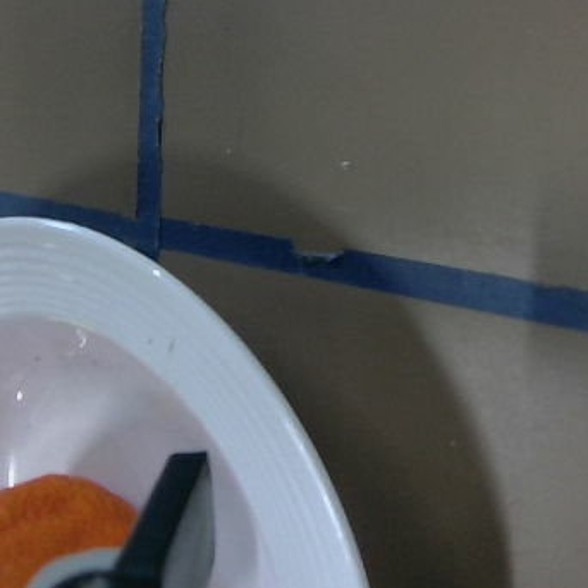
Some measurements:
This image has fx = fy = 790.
In the left-right direction, the plate near (31, 349) is displaced from the claw by 4.5 inches left.
Along the tool axis, the plate near (31, 349) sits beyond the tool tip by 3.5 inches.
